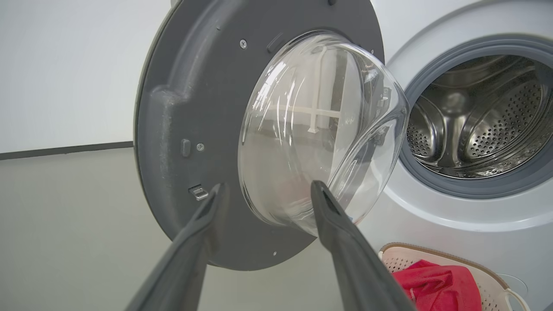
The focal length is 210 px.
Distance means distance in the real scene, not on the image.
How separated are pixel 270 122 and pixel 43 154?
4.917 feet

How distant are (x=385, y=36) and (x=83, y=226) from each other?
1.01 metres

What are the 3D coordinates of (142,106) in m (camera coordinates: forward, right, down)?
(0.156, -0.100, -0.033)

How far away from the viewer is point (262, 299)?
519 mm

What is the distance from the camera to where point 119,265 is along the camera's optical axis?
56.4 cm

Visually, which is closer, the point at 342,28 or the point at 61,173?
the point at 342,28

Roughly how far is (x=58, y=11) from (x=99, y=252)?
45.16 inches

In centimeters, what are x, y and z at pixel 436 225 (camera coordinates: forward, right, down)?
(49.0, 38.3, 18.0)

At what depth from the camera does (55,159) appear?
3.524ft

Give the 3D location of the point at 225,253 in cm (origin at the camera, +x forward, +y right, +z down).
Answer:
(23.9, -5.7, 11.7)

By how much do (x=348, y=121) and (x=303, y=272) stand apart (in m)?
0.50

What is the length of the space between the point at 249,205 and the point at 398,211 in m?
0.45

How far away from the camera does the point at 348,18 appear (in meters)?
0.27

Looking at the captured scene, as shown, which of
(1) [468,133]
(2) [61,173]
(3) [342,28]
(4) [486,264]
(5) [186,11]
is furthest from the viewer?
(2) [61,173]

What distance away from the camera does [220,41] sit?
0.17m

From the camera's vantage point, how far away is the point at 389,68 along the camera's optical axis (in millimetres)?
436

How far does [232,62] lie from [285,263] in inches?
23.48

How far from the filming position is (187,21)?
0.16m

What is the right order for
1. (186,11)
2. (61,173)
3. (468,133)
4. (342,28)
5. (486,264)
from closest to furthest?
(186,11)
(342,28)
(486,264)
(468,133)
(61,173)

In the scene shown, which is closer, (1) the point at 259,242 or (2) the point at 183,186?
(2) the point at 183,186

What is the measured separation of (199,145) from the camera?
174mm

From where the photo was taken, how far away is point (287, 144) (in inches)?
8.64

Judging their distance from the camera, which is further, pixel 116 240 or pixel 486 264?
pixel 116 240
